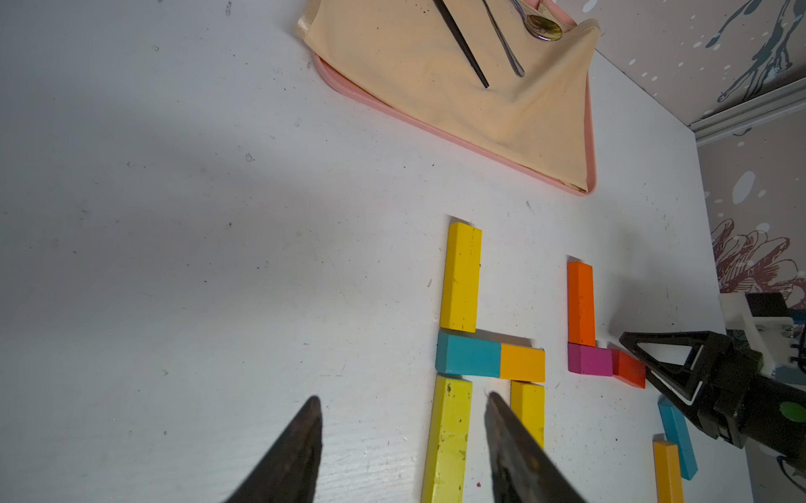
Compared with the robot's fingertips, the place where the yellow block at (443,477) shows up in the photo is lower.
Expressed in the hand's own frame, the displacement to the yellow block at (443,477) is 32 mm to the right, 154 mm down and 54 mm forward.
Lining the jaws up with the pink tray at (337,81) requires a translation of 52 mm to the left and 97 mm up.
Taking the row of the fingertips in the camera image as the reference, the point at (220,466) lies below it.
